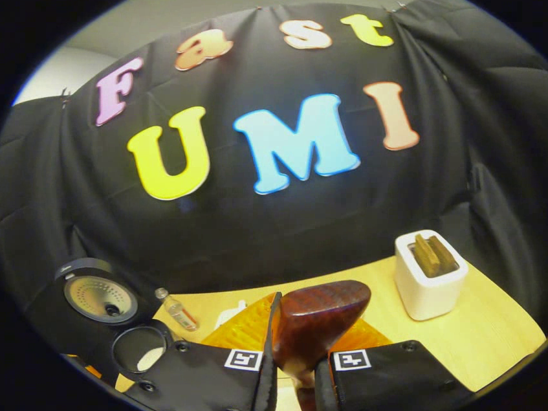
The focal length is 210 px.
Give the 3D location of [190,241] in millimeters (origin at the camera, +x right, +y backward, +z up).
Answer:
(-306, -709, -144)

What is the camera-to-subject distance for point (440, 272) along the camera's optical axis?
29.3 cm

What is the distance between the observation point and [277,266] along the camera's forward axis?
726 mm

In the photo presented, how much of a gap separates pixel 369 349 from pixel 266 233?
25.48 inches

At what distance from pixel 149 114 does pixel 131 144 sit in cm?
14.3

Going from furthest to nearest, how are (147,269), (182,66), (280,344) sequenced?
(147,269) → (182,66) → (280,344)

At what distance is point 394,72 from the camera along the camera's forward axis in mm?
579

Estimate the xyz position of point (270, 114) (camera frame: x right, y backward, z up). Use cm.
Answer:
(-1.9, -62.5, 33.8)

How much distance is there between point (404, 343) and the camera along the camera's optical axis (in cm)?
5.5

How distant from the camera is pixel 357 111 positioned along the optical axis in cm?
61.9

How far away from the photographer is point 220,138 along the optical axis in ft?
2.101

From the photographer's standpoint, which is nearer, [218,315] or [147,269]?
[218,315]

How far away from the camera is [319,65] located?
1.927 ft

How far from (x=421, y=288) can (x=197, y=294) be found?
810 millimetres

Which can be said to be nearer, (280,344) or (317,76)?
(280,344)

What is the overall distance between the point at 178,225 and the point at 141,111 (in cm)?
52.7

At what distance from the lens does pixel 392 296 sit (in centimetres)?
45.3

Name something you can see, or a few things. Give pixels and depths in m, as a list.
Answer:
- spoon (312,327): 0.055 m
- holder (429,274): 0.312 m
